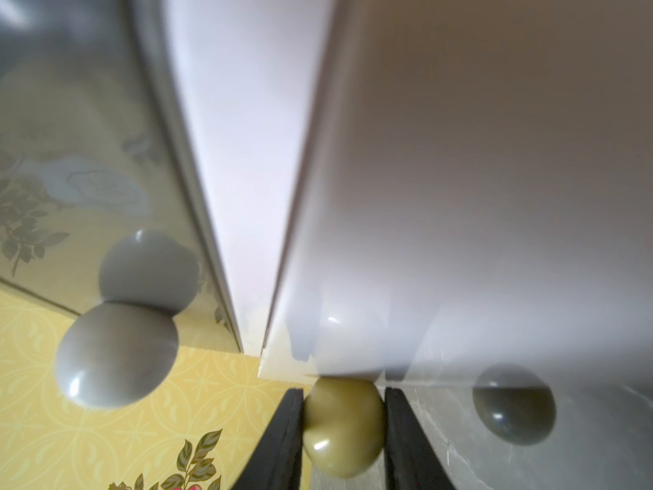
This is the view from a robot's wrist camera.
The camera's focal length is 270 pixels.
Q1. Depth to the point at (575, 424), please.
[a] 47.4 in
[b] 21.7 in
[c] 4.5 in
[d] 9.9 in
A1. c

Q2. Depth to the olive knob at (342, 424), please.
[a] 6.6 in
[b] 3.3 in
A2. b

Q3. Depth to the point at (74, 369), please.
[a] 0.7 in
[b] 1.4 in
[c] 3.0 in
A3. c

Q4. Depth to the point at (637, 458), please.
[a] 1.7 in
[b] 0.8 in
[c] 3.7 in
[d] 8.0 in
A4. c

